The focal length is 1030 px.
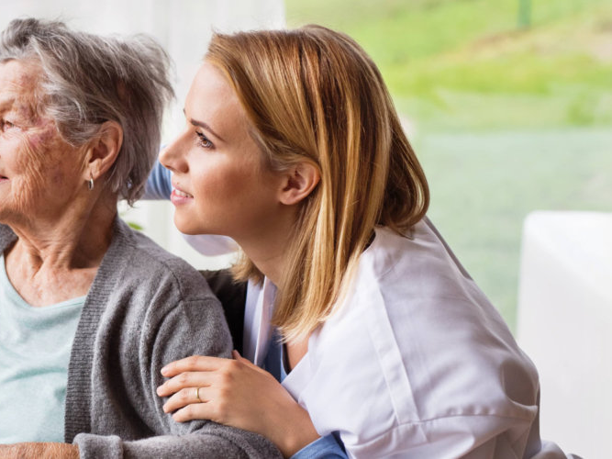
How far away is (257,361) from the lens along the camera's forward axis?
55.2 inches

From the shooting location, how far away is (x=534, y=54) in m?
4.76

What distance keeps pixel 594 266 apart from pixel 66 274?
158 centimetres

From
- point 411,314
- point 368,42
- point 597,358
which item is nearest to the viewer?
point 411,314

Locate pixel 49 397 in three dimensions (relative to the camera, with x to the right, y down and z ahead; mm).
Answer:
(-349, 232, 1373)

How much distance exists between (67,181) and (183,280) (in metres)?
0.21

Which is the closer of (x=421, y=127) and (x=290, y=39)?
(x=290, y=39)

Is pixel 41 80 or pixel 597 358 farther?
pixel 597 358

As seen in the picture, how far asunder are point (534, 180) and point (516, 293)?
0.63m

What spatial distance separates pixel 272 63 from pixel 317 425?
0.42 meters

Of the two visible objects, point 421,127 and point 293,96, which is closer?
point 293,96

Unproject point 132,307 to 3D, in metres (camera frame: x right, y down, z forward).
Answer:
(-0.23, 0.10, 1.35)

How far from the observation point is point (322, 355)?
121 centimetres

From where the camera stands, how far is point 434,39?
456cm

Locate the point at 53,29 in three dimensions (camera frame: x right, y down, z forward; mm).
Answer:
(-340, -273, 1363)

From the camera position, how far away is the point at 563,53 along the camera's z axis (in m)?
4.74

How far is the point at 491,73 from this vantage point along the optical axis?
188 inches

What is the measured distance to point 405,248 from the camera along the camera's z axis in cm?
122

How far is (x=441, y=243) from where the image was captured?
1.31 metres

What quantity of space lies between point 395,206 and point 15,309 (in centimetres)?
55

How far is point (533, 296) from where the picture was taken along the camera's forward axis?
300 cm

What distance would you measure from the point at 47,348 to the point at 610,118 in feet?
13.0

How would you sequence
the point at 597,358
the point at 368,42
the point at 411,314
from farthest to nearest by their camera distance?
the point at 368,42
the point at 597,358
the point at 411,314
